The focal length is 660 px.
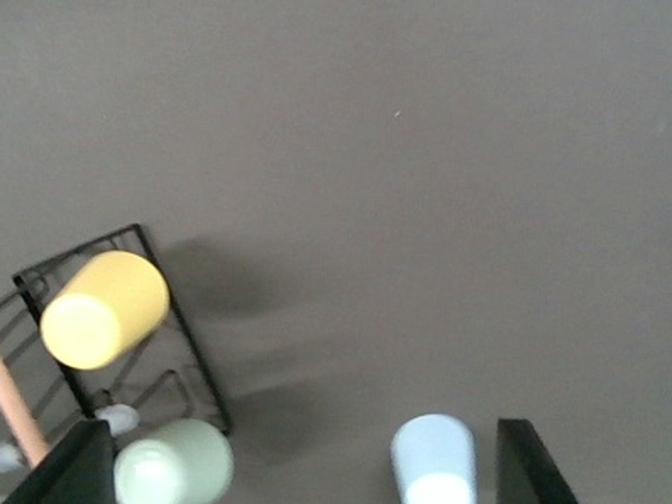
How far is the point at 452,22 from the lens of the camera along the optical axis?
53.8cm

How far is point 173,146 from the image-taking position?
578mm

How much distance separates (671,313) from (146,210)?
494 millimetres

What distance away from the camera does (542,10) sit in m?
0.533

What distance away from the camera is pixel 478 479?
26.45 inches

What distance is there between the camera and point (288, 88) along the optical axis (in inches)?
22.03

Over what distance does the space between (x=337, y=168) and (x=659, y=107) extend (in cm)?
28.2

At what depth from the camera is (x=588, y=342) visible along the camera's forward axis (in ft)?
2.041

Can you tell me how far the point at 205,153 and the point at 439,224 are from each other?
0.219 meters

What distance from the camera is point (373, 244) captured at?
599 millimetres

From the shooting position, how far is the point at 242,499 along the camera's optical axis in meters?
0.688

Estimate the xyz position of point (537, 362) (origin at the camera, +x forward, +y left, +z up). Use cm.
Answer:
(63.0, -19.2, -10.5)

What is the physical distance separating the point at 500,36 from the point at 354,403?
0.367 meters

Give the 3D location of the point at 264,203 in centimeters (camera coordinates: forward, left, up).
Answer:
(59.1, 6.4, 4.4)

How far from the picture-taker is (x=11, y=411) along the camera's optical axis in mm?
461

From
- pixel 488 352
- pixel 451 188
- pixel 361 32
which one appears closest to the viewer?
pixel 361 32

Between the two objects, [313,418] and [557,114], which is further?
[313,418]

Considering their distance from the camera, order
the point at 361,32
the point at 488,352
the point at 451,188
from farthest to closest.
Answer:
the point at 488,352
the point at 451,188
the point at 361,32

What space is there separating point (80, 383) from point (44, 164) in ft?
0.718

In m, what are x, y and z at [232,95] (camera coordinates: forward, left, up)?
(0.563, 0.090, 0.136)

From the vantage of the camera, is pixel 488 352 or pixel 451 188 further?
pixel 488 352

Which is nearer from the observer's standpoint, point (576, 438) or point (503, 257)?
point (503, 257)

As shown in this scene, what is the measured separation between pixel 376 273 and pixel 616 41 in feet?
0.943
